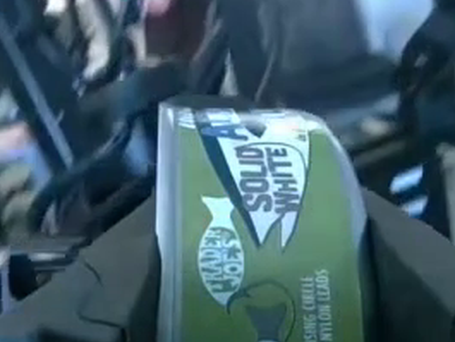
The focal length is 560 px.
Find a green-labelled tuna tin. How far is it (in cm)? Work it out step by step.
Pixel: (261, 217)
Endpoints: (163, 265), (359, 265)
Size in the image = 359 - 163 = 196 px
Actual size ≈ 2.8 cm
Depth = focal length × actual size / size in the image = 560 × 2.8 / 196 = 8.0 cm
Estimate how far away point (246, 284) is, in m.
0.076
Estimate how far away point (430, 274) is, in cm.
7.0
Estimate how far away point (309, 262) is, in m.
0.079
